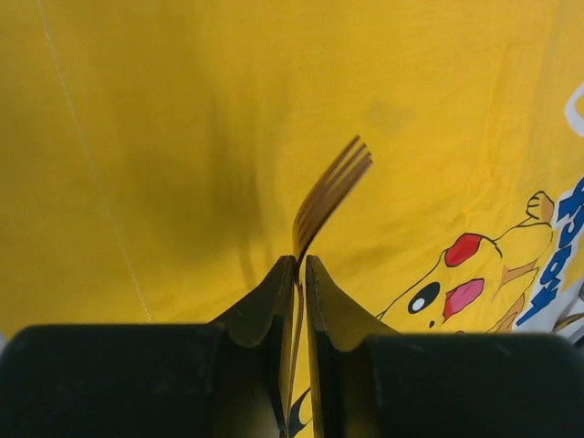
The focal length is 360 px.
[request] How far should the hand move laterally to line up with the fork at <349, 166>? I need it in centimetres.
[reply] right 2.3 centimetres
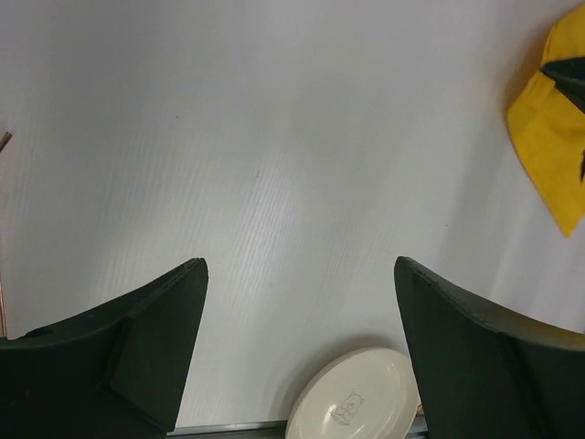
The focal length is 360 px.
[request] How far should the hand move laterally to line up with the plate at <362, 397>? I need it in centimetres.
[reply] right 8.5 centimetres
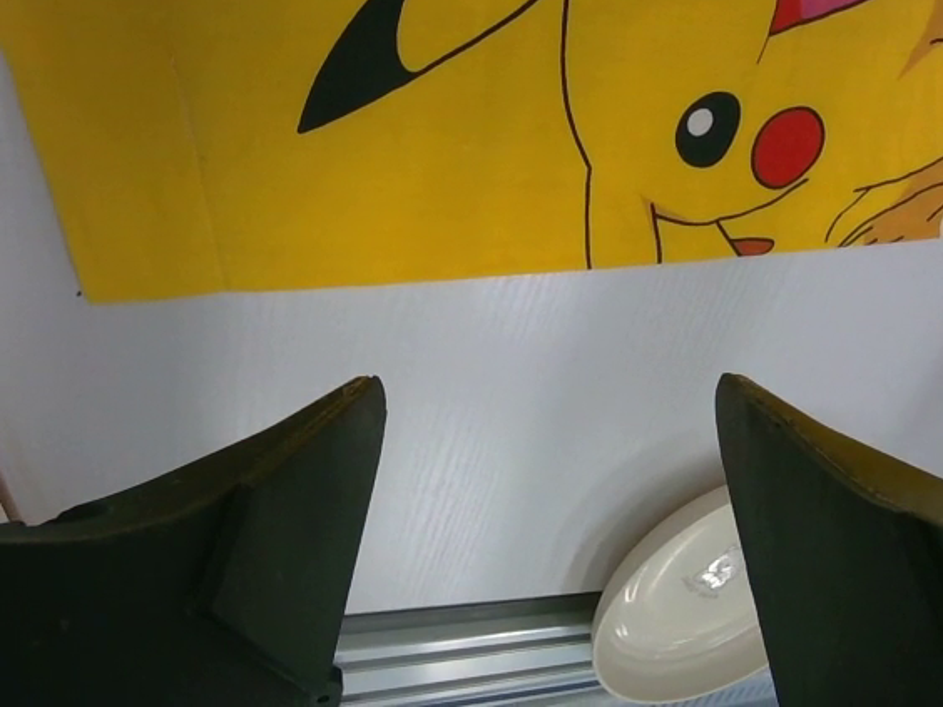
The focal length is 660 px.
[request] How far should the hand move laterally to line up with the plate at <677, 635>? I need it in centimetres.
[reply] right 9.2 centimetres
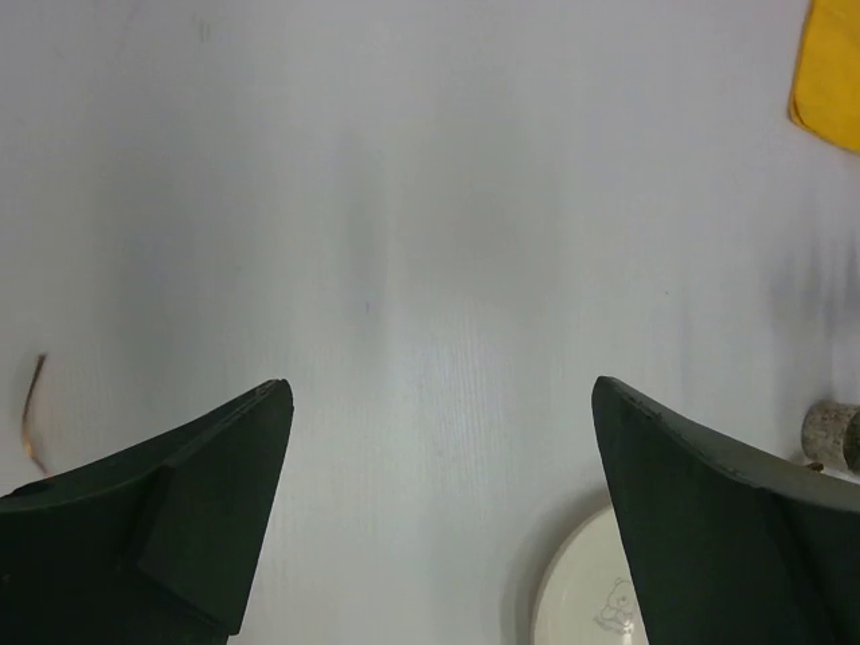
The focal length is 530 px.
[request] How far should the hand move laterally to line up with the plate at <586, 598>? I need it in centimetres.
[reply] right 12.1 centimetres
